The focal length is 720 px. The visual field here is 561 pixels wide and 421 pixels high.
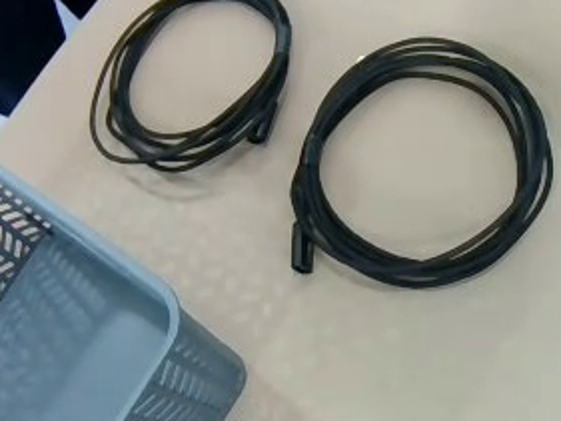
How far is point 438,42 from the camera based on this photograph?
0.482 m

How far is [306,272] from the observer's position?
0.451 m

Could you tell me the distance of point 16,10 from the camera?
2.771 ft

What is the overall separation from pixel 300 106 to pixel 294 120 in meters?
0.012

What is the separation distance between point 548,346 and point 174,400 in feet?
0.715

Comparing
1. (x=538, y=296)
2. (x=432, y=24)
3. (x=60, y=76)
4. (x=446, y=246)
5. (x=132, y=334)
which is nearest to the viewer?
(x=538, y=296)

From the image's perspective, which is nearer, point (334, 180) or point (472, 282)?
point (472, 282)

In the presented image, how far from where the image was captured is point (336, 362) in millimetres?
430

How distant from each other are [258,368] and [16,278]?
207 mm

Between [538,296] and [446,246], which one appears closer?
[538,296]

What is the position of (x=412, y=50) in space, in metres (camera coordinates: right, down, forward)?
(0.087, -0.112, 0.488)

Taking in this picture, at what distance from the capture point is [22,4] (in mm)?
851

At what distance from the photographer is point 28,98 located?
59.1 centimetres

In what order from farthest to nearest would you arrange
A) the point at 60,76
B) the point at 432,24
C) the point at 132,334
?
1. the point at 60,76
2. the point at 432,24
3. the point at 132,334

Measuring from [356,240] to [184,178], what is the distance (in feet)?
0.462

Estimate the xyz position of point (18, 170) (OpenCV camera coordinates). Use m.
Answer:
(-0.213, -0.038, 0.564)

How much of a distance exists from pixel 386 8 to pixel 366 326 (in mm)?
241

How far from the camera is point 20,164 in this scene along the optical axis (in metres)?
0.566

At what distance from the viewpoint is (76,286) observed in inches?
19.81

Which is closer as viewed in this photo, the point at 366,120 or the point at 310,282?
the point at 310,282

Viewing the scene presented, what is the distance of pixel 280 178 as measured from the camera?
491 millimetres

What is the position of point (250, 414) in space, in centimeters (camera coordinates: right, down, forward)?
(-2.1, 12.4, 43.3)

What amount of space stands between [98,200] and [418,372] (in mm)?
267
